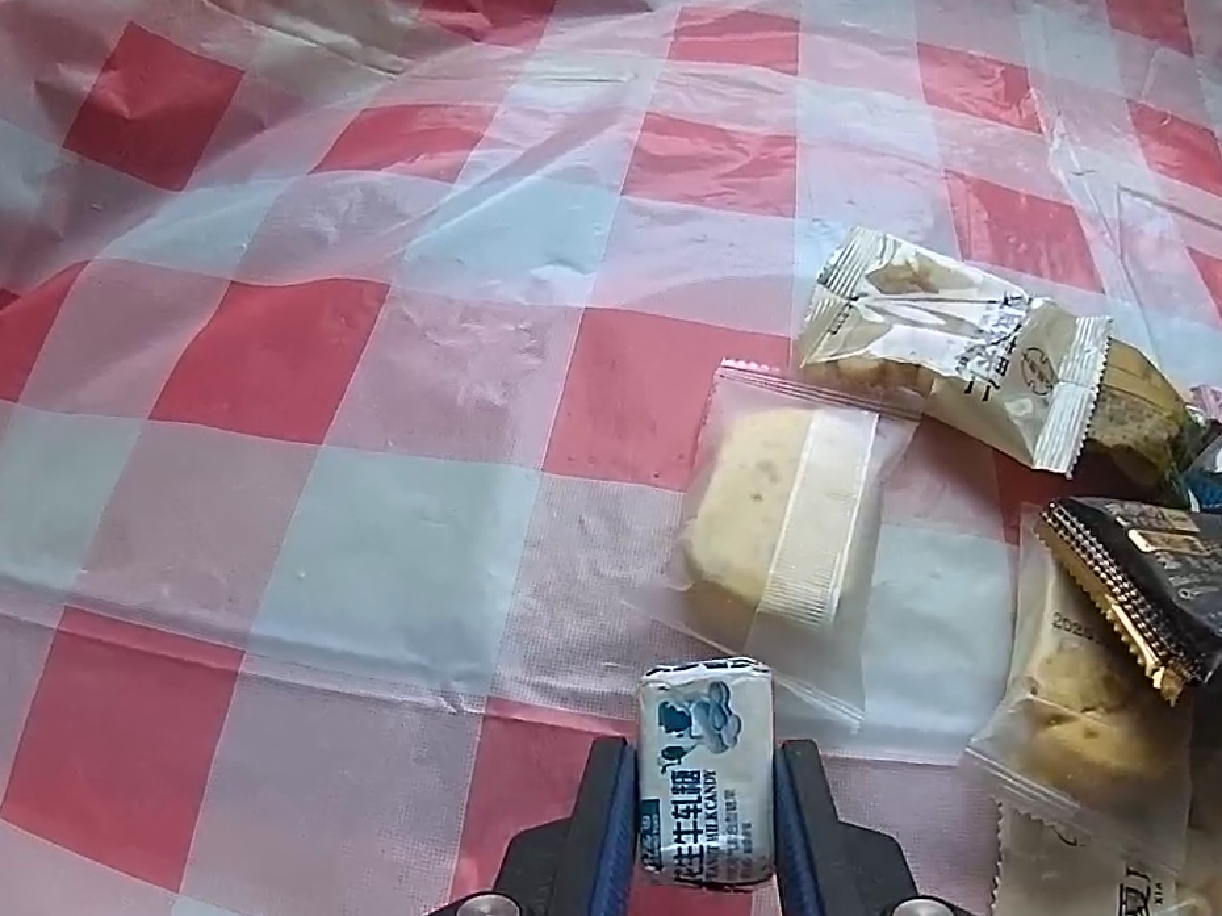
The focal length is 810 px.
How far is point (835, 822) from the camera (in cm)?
9.4
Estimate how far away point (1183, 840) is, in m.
0.133
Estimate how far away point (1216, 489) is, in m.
0.191
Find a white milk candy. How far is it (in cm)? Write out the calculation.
Pixel: (707, 777)
Edges: (705, 660), (705, 887)
Size in pixels = 887 − 660 = 227 px
True size ≈ 3.4 cm
Depth = focal length × true size / size in pixels = 810 × 3.4 / 227 = 12.1 cm
